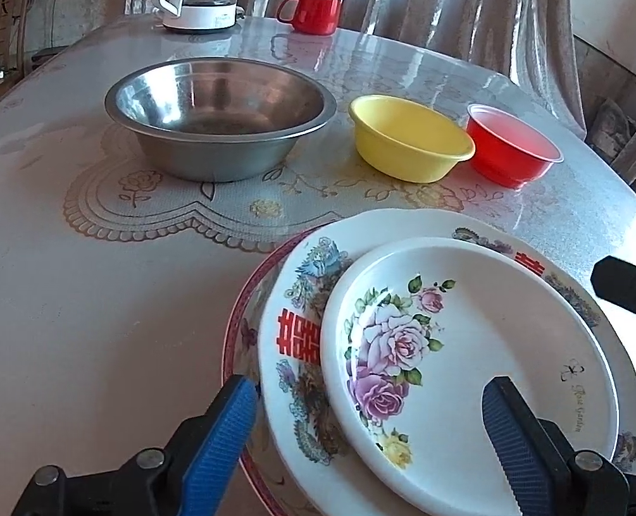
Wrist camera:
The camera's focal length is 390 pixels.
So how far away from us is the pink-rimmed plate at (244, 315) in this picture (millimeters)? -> 153
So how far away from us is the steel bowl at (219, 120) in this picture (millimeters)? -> 311
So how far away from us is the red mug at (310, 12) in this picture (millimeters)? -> 646
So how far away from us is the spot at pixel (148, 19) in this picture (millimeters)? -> 630
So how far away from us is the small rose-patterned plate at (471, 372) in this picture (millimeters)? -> 178
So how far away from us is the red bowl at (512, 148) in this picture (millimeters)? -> 319
